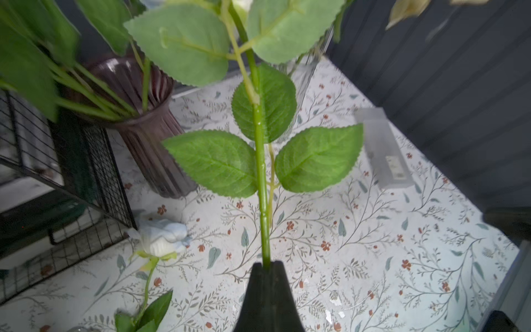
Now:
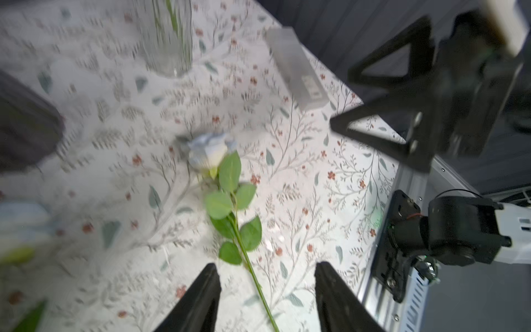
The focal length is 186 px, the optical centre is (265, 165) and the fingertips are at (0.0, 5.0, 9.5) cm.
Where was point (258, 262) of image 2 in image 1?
[315, 329]
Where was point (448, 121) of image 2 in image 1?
out of view
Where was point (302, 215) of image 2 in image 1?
[366, 298]
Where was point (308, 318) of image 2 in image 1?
out of view
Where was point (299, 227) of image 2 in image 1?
[361, 309]
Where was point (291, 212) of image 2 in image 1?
[355, 290]
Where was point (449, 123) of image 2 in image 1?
out of view
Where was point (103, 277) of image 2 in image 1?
[203, 290]
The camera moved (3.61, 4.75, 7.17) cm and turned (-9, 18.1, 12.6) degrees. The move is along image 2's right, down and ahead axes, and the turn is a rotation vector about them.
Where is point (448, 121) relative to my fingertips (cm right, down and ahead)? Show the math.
In image 1: out of view, so can't triangulate
Estimated depth ≈ 13.1 cm
Right of the camera ≈ 13.0 cm
Down from the camera ≈ -2.9 cm
From the fingertips = (right, down, depth) - fingertips = (13.0, -2.9, 13.1) - (0.0, 5.0, 9.5) = (13.0, -7.9, 3.6) cm
Would closing now pinch that exact spot? no
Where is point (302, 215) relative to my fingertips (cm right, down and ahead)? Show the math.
In image 1: (366, 298)
Lens distortion: small, but non-square pixels can throw off triangulation
Estimated depth ≈ 33.4 cm
Right of the camera ≈ 6.6 cm
Down from the camera ≈ 8.4 cm
From the fingertips = (right, down, depth) - fingertips = (6.6, 8.4, 33.4) - (0.0, 5.0, 9.5) = (6.6, 3.4, 23.9) cm
Would closing now pinch that exact spot? no
